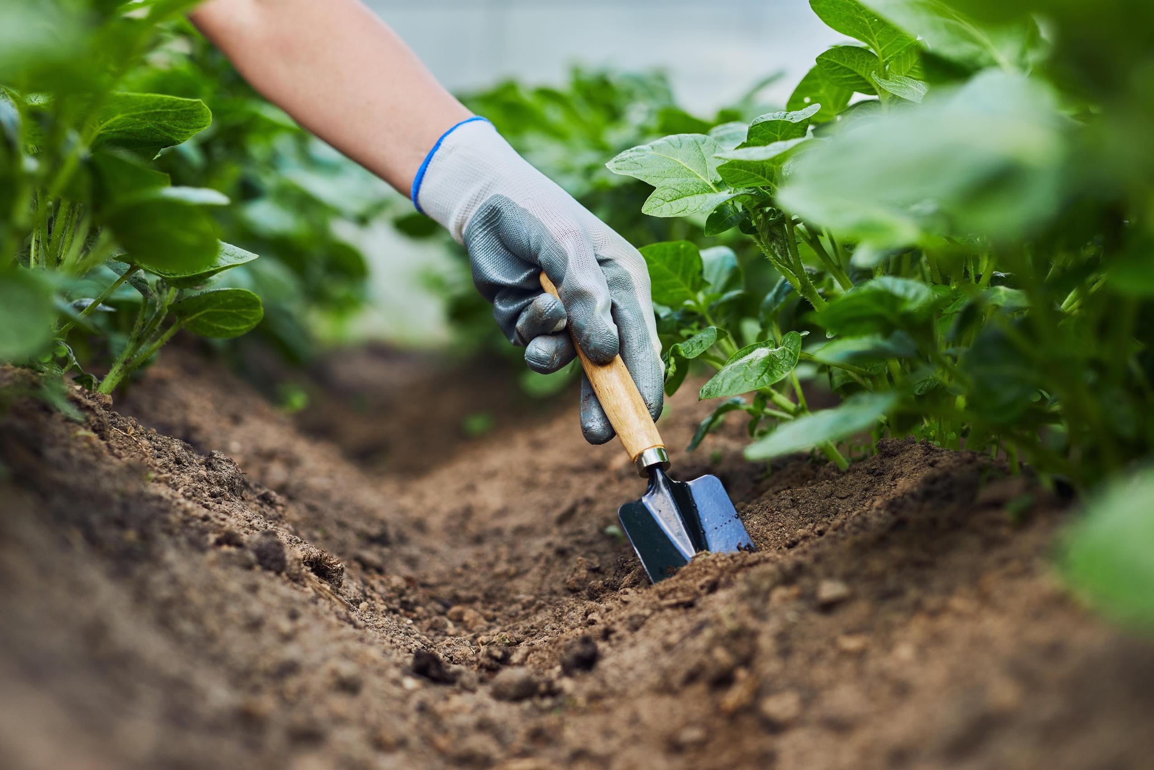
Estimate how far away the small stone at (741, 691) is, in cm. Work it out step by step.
Opposite edges: (750, 672), (727, 715)
Actual size: about 2.0 cm
Size in the image = sqrt((750 - 727)^2 + (715 - 672)^2) = 49 px
Focal length: about 1850 px
Distance = focal length * actual size / size in the image = 1850 * 2.0 / 49 = 75.5 cm
